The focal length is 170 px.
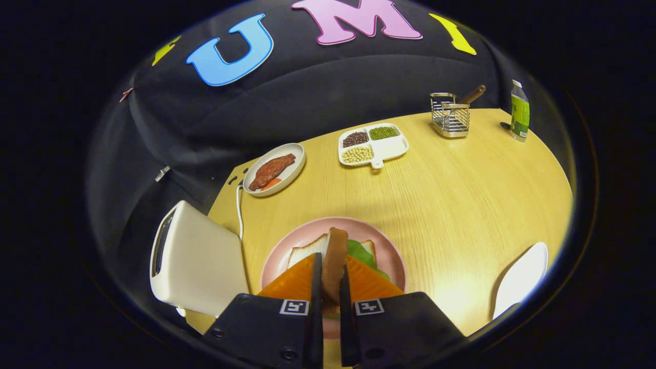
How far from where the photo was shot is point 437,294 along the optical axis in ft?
0.47

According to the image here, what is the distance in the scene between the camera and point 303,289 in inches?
3.35

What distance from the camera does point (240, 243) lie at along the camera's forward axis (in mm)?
280

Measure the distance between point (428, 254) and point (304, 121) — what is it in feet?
1.76

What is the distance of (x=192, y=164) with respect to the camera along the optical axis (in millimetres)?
628

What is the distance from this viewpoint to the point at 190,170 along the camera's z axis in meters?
0.64

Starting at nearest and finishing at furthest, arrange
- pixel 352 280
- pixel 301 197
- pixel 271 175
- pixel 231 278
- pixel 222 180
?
pixel 352 280
pixel 231 278
pixel 301 197
pixel 271 175
pixel 222 180

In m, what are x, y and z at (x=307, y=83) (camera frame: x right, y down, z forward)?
(-0.077, -0.367, 0.396)

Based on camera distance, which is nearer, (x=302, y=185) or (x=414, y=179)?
(x=414, y=179)

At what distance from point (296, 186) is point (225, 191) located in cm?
31.9

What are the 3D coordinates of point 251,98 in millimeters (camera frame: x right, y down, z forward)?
(-267, -348, 420)

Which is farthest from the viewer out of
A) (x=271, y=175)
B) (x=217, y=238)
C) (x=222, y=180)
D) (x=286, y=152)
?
(x=222, y=180)

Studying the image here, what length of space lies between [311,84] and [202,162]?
2.175 feet

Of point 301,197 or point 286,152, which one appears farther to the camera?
point 286,152

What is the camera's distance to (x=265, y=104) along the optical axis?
447 millimetres

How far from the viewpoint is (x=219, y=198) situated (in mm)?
494

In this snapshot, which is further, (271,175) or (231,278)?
(271,175)

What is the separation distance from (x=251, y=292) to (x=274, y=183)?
295 millimetres

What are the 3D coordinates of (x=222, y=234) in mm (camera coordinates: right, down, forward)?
(-196, 89, 241)

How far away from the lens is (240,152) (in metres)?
0.62

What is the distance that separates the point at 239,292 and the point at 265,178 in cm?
31.9

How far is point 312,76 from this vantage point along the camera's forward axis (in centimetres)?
37.6

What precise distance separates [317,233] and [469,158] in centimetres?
33.3
